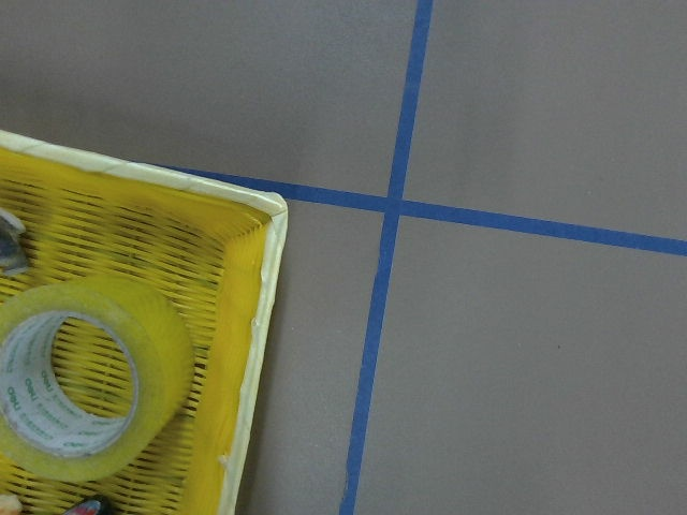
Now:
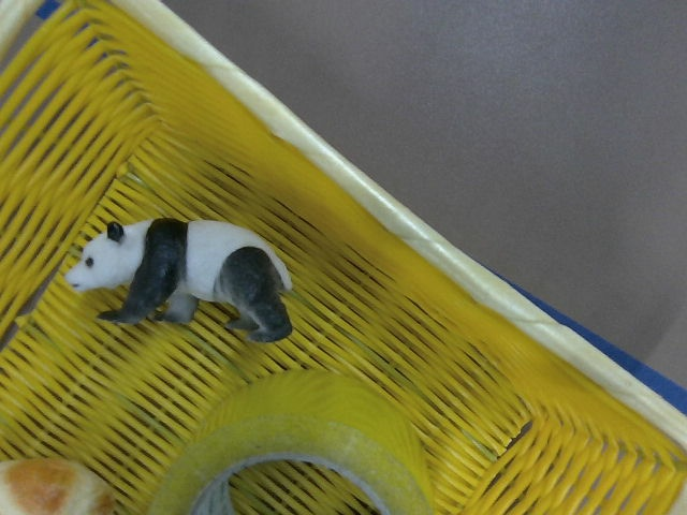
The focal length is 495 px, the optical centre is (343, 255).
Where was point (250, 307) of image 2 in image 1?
out of view
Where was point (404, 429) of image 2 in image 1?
[138, 288]
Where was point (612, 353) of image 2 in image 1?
[276, 187]
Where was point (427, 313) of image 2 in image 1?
[133, 211]
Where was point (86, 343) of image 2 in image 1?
out of view
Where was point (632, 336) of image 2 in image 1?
[285, 170]
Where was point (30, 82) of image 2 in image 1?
out of view
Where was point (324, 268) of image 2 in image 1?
[58, 212]
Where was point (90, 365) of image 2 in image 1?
out of view
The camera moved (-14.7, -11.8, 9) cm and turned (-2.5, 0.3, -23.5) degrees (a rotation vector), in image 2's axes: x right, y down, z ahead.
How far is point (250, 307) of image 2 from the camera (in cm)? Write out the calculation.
Match in image 1: out of view, so can't triangulate
Estimated depth ~ 18.6 cm
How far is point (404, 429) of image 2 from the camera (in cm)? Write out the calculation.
Match in image 1: (138, 288)
Lens distortion: small
With the camera's turn undone = (138, 288) rotated by (2.5, -0.3, 23.5) degrees = (143, 182)
Disparity in x = 143 - 404 = -261 px
Pixels from centre = 143 - 343 = -200 px
Depth = (focal length * move right - pixels from centre * move ahead) / disparity = (495 * (-14.7) - (-200) * 9) / (-261) = (-7276.5 - (-1800)) / (-261) = -5476.5 / (-261) = 21.0 cm
